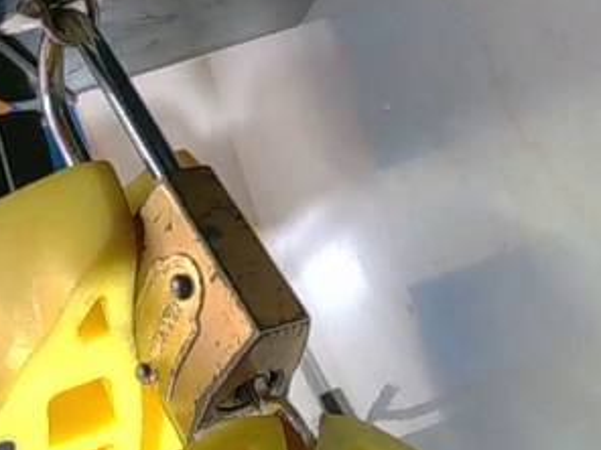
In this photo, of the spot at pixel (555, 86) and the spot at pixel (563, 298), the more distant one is the spot at pixel (563, 298).
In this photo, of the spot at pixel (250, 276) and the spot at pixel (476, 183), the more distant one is the spot at pixel (476, 183).
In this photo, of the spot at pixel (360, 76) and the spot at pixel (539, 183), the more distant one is the spot at pixel (360, 76).
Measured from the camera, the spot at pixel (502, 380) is 162 millimeters away.
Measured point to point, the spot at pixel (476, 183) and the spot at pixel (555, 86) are 41 millimeters apart.
